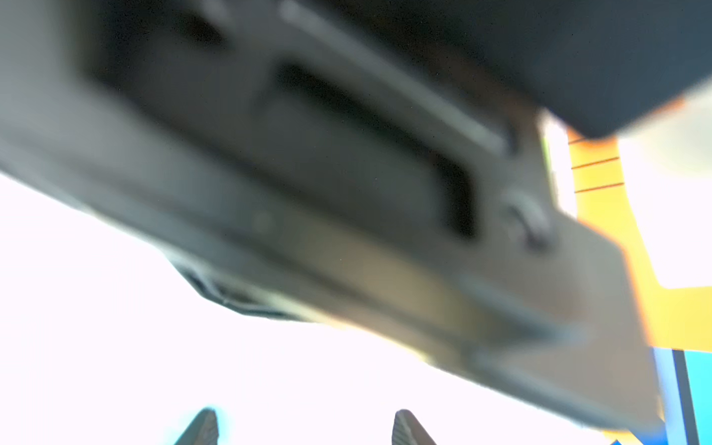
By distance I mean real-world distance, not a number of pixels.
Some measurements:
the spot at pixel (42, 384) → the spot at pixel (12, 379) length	0.7 cm.
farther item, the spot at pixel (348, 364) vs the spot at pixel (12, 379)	The spot at pixel (348, 364).
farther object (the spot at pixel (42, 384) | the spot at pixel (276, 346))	The spot at pixel (276, 346).
